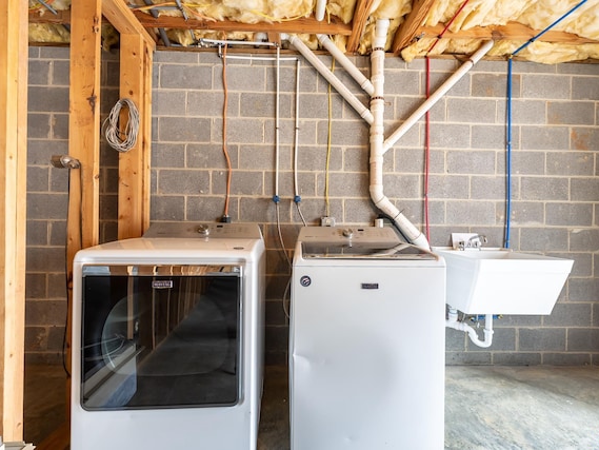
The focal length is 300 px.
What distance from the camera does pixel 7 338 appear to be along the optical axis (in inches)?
41.8

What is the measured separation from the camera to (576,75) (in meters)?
2.09

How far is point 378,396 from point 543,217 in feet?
5.84

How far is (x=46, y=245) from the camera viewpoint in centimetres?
201

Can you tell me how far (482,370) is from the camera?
2031 mm

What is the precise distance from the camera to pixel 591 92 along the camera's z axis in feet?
6.87

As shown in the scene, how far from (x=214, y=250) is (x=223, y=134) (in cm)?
109

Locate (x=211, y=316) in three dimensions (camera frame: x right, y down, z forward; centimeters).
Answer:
(-35, 36, 119)

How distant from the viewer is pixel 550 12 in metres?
1.72

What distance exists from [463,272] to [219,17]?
2.04 m

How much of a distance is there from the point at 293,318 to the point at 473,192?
160 centimetres

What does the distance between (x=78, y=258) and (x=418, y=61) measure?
2.25 m

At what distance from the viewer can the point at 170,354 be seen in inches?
46.4

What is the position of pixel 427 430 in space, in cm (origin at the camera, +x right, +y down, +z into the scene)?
(53, 84, 124)

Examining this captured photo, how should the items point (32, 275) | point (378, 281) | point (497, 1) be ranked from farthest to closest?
point (32, 275) > point (497, 1) > point (378, 281)

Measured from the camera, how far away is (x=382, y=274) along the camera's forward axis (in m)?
1.24

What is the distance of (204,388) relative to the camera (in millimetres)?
1188

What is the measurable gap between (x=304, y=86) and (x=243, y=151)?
596mm

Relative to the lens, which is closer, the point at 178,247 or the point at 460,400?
the point at 178,247

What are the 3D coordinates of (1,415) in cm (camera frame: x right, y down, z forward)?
(-102, 65, 104)

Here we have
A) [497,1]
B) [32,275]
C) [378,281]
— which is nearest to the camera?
[378,281]

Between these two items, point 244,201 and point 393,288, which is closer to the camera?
point 393,288

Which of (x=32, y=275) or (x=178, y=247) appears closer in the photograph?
(x=178, y=247)
